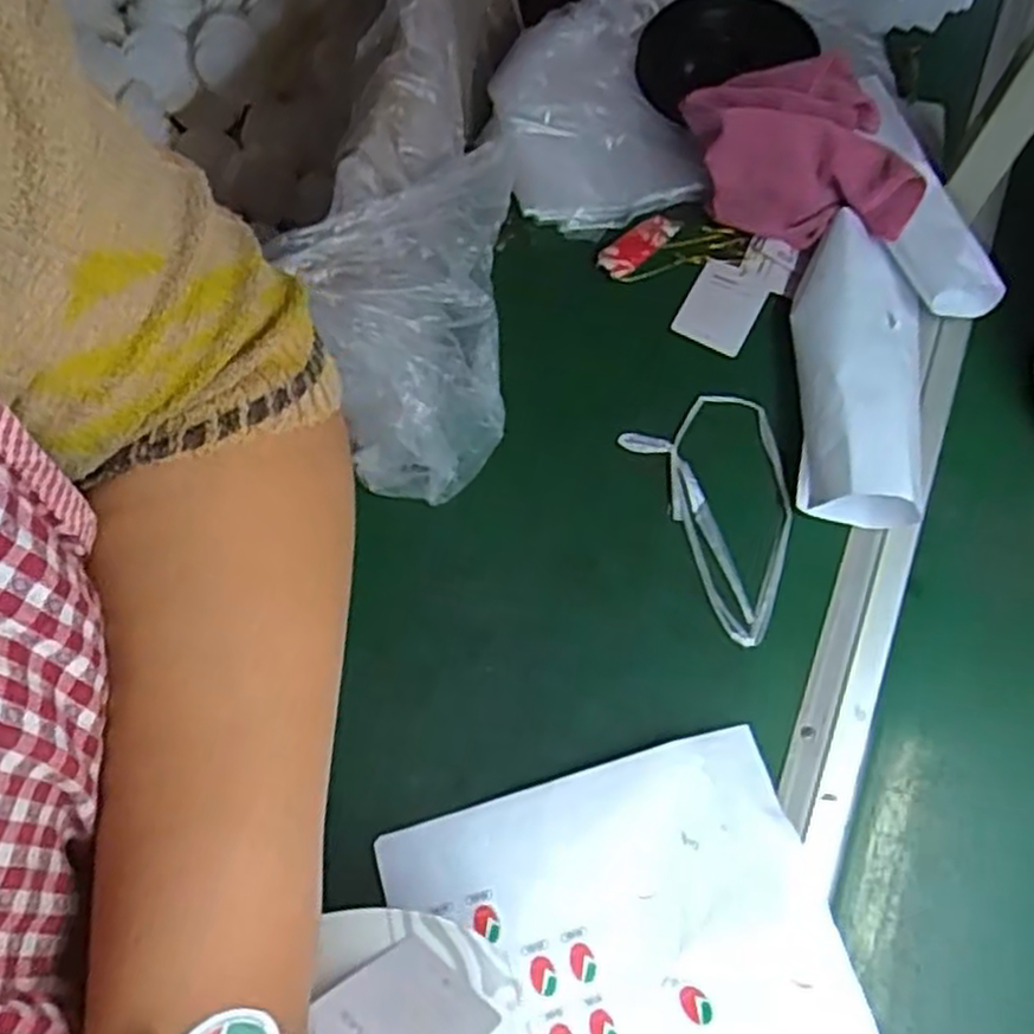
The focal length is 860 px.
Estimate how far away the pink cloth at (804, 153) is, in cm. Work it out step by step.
Edges: (715, 219), (906, 160)
Actual size ≈ 14.6 cm
Size in the image = √((906 − 715)² + (219 − 160)²) = 200 px
Depth = focal length × actual size / size in the image = 860 × 14.6 / 200 = 62.8 cm
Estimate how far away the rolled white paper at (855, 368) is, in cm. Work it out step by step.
Edges: (847, 208), (847, 525)
Actual size ≈ 21.2 cm
Size in the image = 525 − 208 = 317 px
Depth = focal length × actual size / size in the image = 860 × 21.2 / 317 = 57.5 cm
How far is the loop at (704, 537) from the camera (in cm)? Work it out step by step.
Edges: (630, 431), (752, 647)
Actual size ≈ 16.2 cm
Size in the image = √((752 − 630)² + (647 − 431)²) = 248 px
Depth = focal length × actual size / size in the image = 860 × 16.2 / 248 = 56.2 cm
